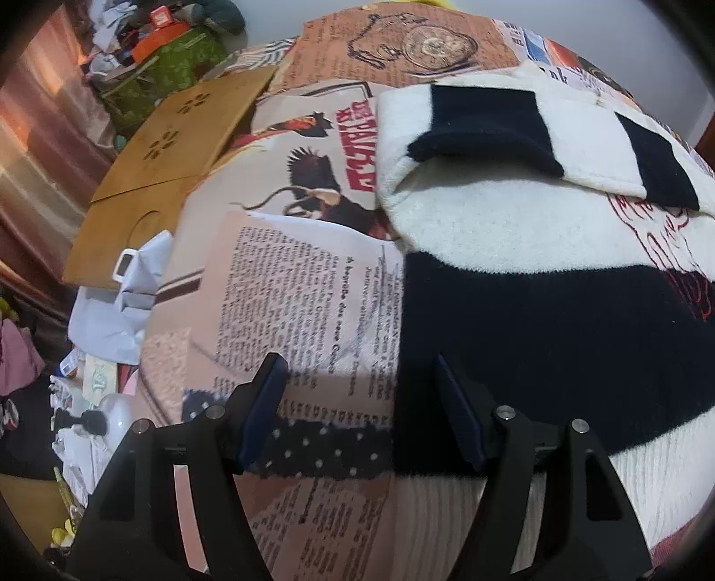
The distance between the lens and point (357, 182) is 17.5 centimetres.
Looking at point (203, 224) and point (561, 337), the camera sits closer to point (561, 337).
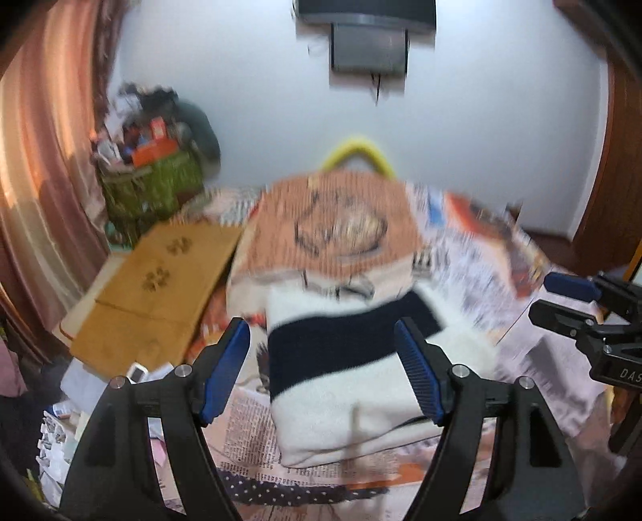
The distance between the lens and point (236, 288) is 43.8 centimetres.
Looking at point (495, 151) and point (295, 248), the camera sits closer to point (295, 248).
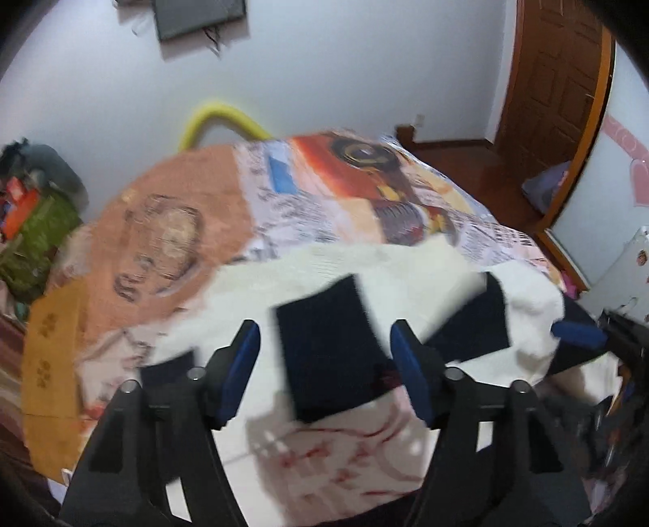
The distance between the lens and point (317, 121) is 122.6 centimetres.
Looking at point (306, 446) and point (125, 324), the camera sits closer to point (306, 446).
